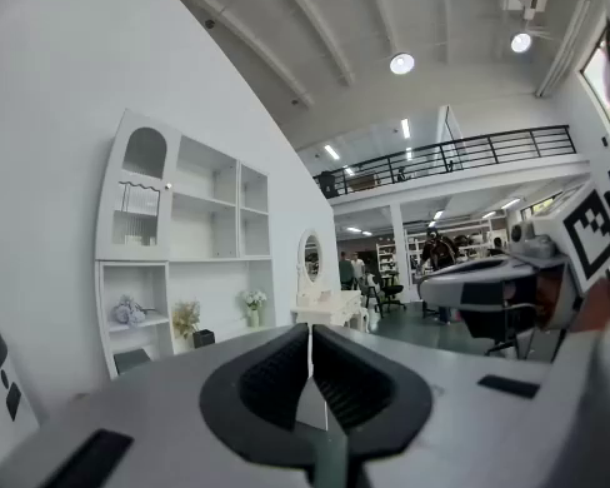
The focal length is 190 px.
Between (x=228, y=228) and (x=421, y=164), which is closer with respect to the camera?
(x=228, y=228)

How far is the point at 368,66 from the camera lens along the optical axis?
3.676m

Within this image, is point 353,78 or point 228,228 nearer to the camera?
point 228,228

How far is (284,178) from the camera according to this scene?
2.001 meters

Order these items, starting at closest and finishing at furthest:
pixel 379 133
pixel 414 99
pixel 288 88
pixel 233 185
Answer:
pixel 233 185
pixel 414 99
pixel 288 88
pixel 379 133

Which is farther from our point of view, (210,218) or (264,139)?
(264,139)

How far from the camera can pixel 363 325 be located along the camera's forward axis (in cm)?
260.7

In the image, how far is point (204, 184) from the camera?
3.807 feet

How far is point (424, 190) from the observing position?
392.4 centimetres

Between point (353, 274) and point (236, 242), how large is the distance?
2.889 meters

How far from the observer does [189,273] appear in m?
1.036

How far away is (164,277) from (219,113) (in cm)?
133.3

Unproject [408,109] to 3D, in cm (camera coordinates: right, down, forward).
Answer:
(272.5, -352.4, 390.3)

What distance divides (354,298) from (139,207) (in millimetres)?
2219

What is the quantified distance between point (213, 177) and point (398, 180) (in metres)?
4.545

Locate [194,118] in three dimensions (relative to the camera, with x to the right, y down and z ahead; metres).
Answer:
(-0.796, -0.884, 1.072)

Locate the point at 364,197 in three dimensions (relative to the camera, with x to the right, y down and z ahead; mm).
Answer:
(1513, -1189, 4579)

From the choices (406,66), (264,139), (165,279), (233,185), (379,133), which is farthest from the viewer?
(379,133)

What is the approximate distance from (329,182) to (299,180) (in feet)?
10.547

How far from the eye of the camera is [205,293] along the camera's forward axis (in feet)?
3.650

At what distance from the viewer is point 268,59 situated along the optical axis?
10.747ft

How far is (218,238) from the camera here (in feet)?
3.848

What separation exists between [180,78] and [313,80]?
15.284 feet
